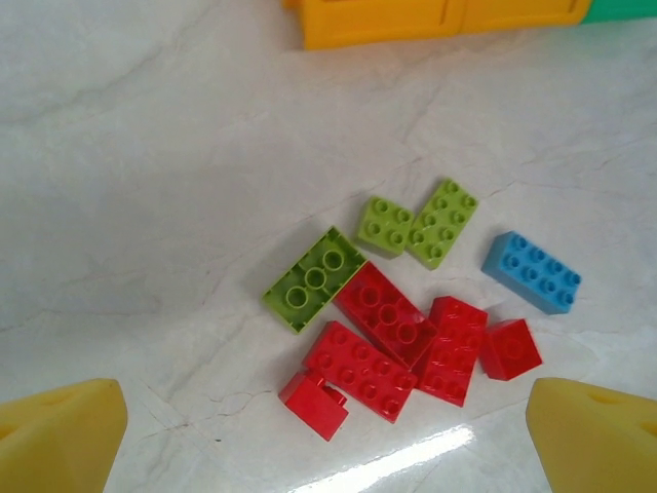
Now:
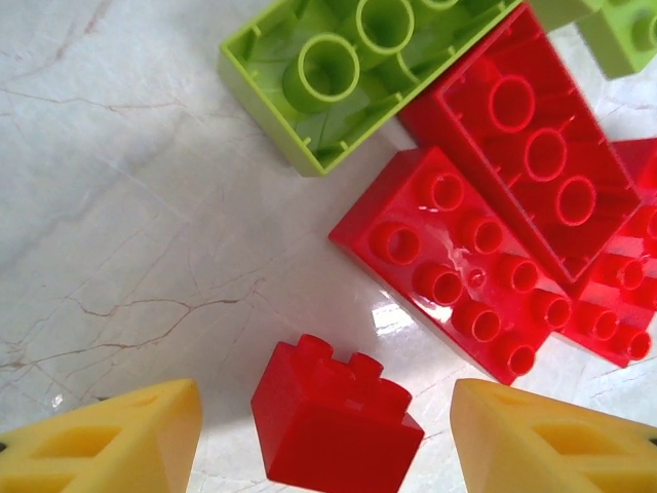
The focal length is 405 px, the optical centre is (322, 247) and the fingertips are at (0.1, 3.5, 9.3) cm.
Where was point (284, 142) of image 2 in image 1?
[283, 324]
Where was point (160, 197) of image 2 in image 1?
[239, 349]
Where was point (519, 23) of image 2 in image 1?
[368, 267]
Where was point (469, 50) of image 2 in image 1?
[348, 282]
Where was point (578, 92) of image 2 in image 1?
[397, 289]
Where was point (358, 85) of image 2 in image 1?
[309, 300]
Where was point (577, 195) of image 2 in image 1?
[407, 329]
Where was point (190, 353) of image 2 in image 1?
[253, 416]
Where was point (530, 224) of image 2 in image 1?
[385, 344]
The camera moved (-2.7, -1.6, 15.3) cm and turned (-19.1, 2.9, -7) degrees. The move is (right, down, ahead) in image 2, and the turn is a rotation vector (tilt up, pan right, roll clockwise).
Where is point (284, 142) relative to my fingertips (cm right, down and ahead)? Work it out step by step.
Same point in image 1: (283, 324)
Lens distortion: small
With the camera's turn undone = (283, 324) rotated by (19.1, -2.9, 7) degrees = (261, 181)
Disparity in y = 181 - 142 = 39 px
Pixels from centre = 181 - 247 = -66 px
Depth = (focal length * move down - pixels from centre * move ahead) / disparity = (405 * (-1.6) - (-66) * 15.3) / 39 = (-648 - (-1009.8)) / 39 = 361.8 / 39 = 9.3 cm
Right of the camera = (x - centre x) * depth / focal length = (284 - 322) * 9.3 / 405 = -0.9 cm
Down from the camera = (y - centre y) * depth / focal length = (142 - 247) * 9.3 / 405 = -2.4 cm
Offset = (right, down, depth) - fingertips = (-0.9, -2.4, 9.3) - (0.1, 3.5, 9.3) = (-1.0, -5.9, 0.0) cm
Between the fingers? no
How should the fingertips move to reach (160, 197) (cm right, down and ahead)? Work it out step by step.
Same point in image 1: (239, 349)
Lens distortion: small
With the camera's turn undone = (239, 349) rotated by (19.1, -2.9, 7) degrees = (216, 201)
Disparity in x = 216 - 160 = 56 px
Pixels from centre = 216 - 322 = -106 px
Depth = (focal length * move right - pixels from centre * move ahead) / disparity = (405 * (-2.7) - (-106) * 15.3) / 56 = (-1093.5 - (-1621.8)) / 56 = 528.3 / 56 = 9.4 cm
Right of the camera = (x - centre x) * depth / focal length = (160 - 322) * 9.4 / 405 = -3.8 cm
Down from the camera = (y - centre y) * depth / focal length = (197 - 247) * 9.4 / 405 = -1.2 cm
Offset = (right, down, depth) - fingertips = (-3.8, -1.2, 9.4) - (0.1, 3.5, 9.3) = (-3.9, -4.7, 0.1) cm
Between the fingers? no
